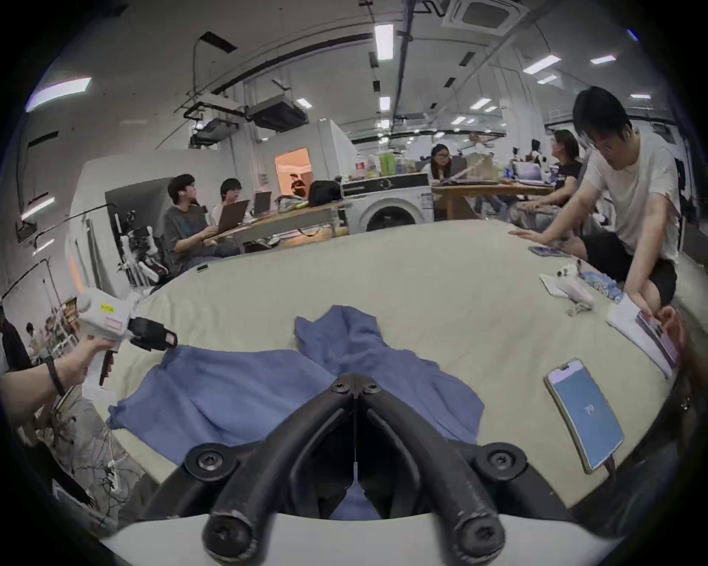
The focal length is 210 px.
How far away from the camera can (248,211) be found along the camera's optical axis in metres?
1.432

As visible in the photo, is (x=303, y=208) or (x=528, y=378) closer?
(x=528, y=378)

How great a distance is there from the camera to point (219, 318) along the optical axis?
47.4 cm

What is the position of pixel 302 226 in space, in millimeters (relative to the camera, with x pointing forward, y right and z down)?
(1395, -358, -393)

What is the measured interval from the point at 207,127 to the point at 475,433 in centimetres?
663.8

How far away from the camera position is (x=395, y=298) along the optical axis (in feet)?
1.400

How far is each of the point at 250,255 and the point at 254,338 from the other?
922 mm

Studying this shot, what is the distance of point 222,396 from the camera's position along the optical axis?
9.53 inches

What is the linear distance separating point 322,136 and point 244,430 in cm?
680.0

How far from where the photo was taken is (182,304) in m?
0.606

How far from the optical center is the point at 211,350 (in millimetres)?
344

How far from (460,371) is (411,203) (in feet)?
4.119

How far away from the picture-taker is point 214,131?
12.405ft

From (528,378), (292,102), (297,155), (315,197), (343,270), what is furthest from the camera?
(297,155)

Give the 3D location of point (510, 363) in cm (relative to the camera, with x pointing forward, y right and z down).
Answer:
(21.6, 20.9, 10.6)

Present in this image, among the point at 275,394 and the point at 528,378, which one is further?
the point at 275,394

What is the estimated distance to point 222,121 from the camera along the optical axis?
3.683 metres

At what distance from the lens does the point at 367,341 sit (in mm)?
301

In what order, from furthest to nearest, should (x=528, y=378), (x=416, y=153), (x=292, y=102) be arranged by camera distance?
1. (x=416, y=153)
2. (x=292, y=102)
3. (x=528, y=378)

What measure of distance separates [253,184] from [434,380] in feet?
21.885

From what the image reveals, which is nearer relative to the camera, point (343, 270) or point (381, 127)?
point (343, 270)

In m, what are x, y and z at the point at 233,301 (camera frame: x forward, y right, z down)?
(0.558, -0.360, 0.054)

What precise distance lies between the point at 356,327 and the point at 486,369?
206mm
